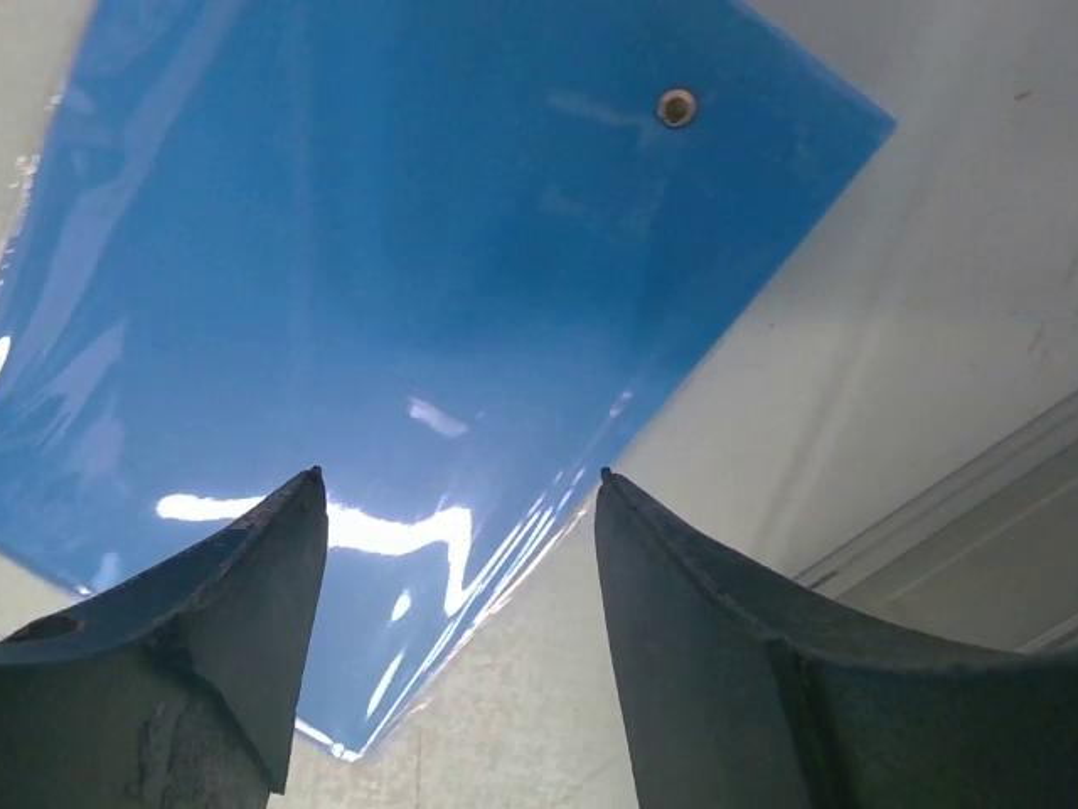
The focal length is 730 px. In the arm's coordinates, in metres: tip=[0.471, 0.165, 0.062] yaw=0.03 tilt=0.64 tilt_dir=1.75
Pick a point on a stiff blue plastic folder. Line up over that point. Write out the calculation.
Stiff blue plastic folder: pixel (384, 262)
Going straight down, the gripper lands at: (478, 429)
Error right in the image ≈ -0.023 m
Error up in the image ≈ 0.043 m
Image right, in the arm's axes = (cos(yaw), sin(yaw)) = (cos(0.03), sin(0.03)) = (1.000, 0.030)
Image up, in the arm's axes = (-sin(yaw), cos(yaw)) = (-0.030, 1.000)
Move = error right × image right + error up × image up = -0.023 × (1.000, 0.030) + 0.043 × (-0.030, 1.000) = (-0.024, 0.042) m
Target = tip + move = (0.471, 0.165) + (-0.024, 0.042) = (0.447, 0.207) m
Distance to move = √((-0.024)² + 0.042²) = 0.048 m
Already lined up (within 0.02 m)? 0.048 ≥ 0.02, so no
